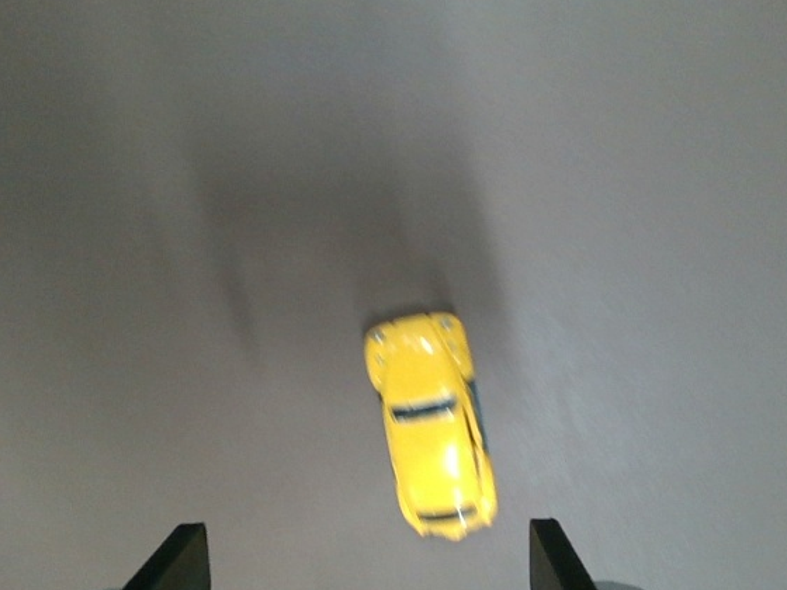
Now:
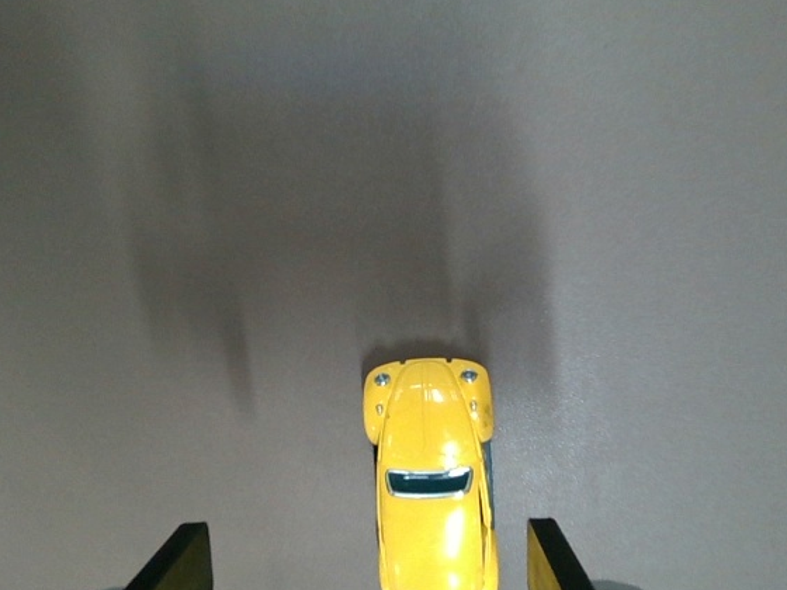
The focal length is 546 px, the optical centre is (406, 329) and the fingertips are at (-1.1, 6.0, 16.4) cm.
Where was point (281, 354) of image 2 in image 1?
[290, 327]
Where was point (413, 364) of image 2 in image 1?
[401, 321]
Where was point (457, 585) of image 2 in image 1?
[460, 491]
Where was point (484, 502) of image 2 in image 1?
[471, 423]
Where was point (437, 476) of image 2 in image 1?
[431, 405]
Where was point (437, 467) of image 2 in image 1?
[430, 397]
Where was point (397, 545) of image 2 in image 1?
[407, 465]
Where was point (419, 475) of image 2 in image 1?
[417, 406]
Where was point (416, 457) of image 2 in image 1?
[412, 391]
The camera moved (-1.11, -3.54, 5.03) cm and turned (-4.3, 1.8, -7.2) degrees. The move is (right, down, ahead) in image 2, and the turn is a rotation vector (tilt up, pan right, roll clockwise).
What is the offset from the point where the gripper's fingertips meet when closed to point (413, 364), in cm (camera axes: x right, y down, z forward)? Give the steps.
Same point in image 1: (401, 321)
Lens distortion: small
With the camera's turn undone = (401, 321) rotated by (4.3, -1.8, 7.2) degrees = (387, 278)
Parallax in y = 278 - 364 = -86 px
Pixels from centre = 278 - 329 = -51 px
Depth = (focal length × move down - pixels from centre × move ahead) / parallax = (546 × (-3.54) - (-51) × 5.03) / (-86) = (-1932.84 - (-256.53)) / (-86) = -1676.31 / (-86) = 19.5 cm
Right of the camera = (x - centre x) × depth / focal length = (413 - 406) × 19.5 / 546 = 0.2 cm
Down from the camera = (y - centre y) × depth / focal length = (364 - 329) × 19.5 / 546 = 1.2 cm
From the fingertips = (right, down, depth) - fingertips = (0.2, 1.2, 19.5) - (-1.1, 6.0, 16.4) = (1.3, -4.8, 3.1) cm
If I closed now, would that point be between the fingertips? no
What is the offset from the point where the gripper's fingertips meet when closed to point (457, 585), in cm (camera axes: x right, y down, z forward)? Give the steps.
Same point in image 1: (460, 491)
Lens distortion: small
With the camera's turn undone = (460, 491) rotated by (4.3, -1.8, 7.2) degrees = (424, 451)
Parallax in y = 451 - 585 = -134 px
Pixels from centre = 451 - 329 = 122 px
Depth = (focal length × move down - pixels from centre × move ahead) / parallax = (546 × (-3.54) - 122 × 5.03) / (-134) = (-1932.84 - 613.66) / (-134) = -2546.5 / (-134) = 19.0 cm
Right of the camera = (x - centre x) × depth / focal length = (457 - 406) × 19.0 / 546 = 1.8 cm
Down from the camera = (y - centre y) × depth / focal length = (585 - 329) × 19.0 / 546 = 8.9 cm
From the fingertips = (right, down, depth) - fingertips = (1.8, 8.9, 19.0) - (-1.1, 6.0, 16.4) = (2.9, 2.9, 2.6) cm
If I closed now, would that point be between the fingertips? no
